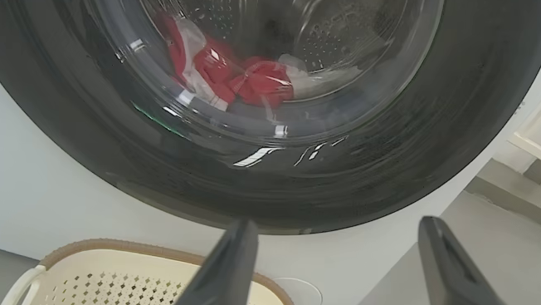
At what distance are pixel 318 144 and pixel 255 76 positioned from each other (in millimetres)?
118

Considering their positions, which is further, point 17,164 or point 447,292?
point 17,164

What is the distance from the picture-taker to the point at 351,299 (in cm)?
58.0

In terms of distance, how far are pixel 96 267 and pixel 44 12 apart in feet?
0.913

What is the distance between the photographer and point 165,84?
442mm

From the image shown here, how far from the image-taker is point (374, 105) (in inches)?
16.50

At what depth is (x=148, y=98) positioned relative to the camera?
0.428 m

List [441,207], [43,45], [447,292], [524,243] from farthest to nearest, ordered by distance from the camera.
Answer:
[524,243] > [441,207] > [43,45] > [447,292]

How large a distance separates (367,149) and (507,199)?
1290mm

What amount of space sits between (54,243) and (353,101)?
1.338 ft

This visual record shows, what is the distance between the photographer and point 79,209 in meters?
0.513

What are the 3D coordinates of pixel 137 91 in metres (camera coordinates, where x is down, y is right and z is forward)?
(-0.056, -0.124, 0.423)

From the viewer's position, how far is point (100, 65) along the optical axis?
1.328 ft

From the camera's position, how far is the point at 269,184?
1.432 ft

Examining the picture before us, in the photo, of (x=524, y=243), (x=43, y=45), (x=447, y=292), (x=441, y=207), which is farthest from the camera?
(x=524, y=243)

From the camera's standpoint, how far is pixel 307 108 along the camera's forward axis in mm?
478

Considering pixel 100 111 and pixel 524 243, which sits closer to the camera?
pixel 100 111

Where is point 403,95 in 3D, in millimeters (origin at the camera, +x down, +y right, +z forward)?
(-55, 129, 386)

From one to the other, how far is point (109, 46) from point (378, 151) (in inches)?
10.65

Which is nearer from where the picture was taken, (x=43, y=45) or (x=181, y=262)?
(x=43, y=45)

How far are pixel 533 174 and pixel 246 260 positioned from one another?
1.957 metres

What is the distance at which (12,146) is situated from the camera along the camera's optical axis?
47.2cm

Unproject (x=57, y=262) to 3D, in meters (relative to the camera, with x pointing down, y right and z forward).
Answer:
(0.115, -0.218, 0.457)
